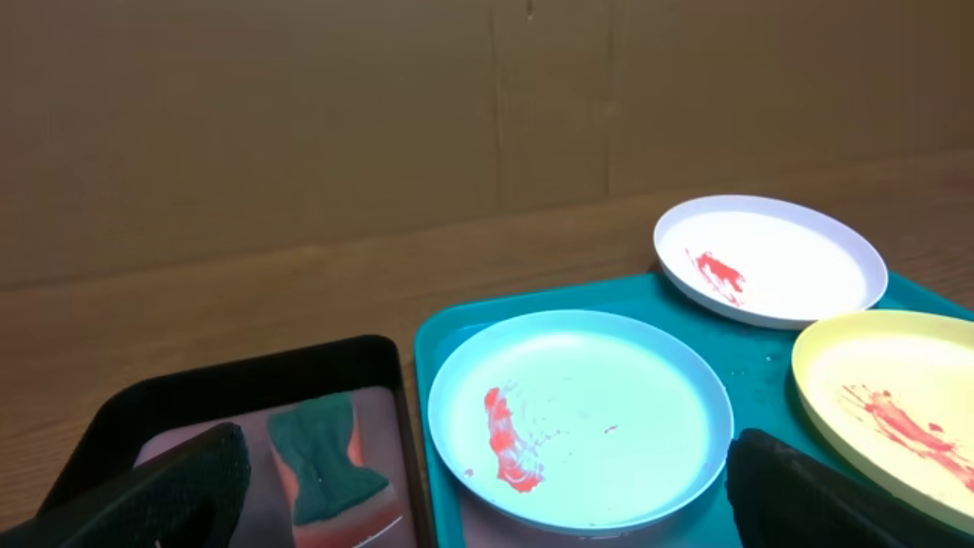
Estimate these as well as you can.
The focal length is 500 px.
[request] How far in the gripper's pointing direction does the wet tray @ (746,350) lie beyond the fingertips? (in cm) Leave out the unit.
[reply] 23.5
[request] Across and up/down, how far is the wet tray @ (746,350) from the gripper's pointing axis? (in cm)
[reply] right by 19.3 and down by 14.0
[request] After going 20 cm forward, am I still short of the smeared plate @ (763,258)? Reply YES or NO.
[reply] YES
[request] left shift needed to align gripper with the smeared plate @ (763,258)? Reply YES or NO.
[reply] NO
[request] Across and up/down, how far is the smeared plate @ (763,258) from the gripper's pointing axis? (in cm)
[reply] right by 25.4 and down by 11.4
